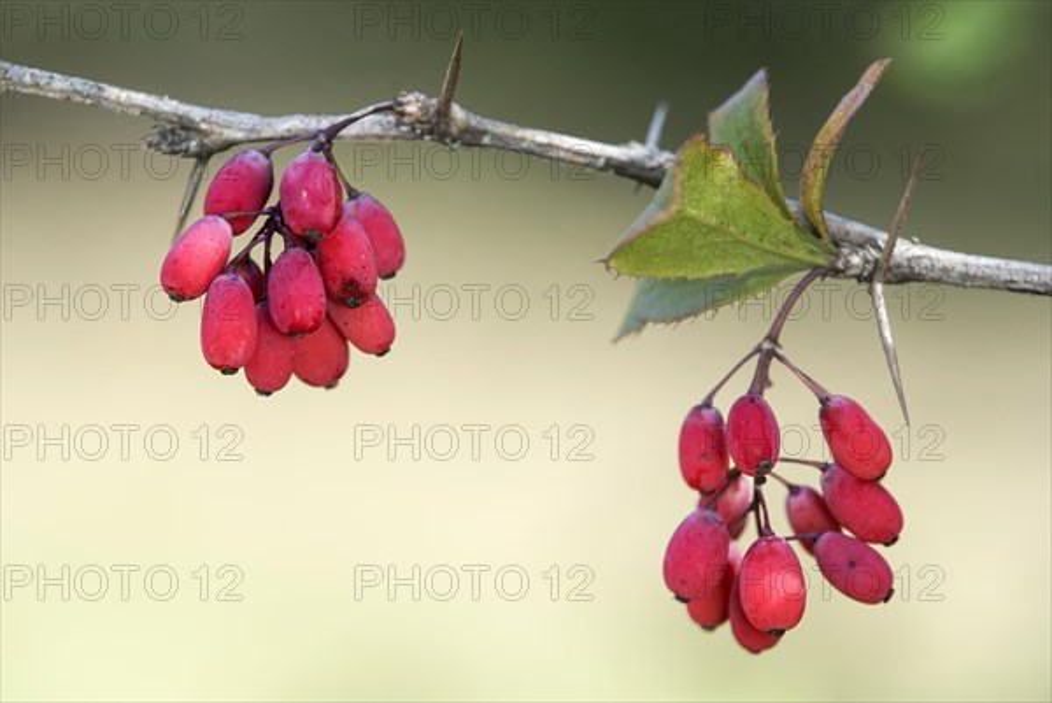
> What does the cluster of red berries near (809, 514) measure across in mm? Just the number.
24
> Quick check: width of the green leaf near (712, 225) in mm? Just the number.
13
> What's the span of the thorn near (881, 291) along its longest direction in mm? Just the number.
26
> What distance is the cluster of red berries near (809, 514) from the camera at in mm? Just the number.
220
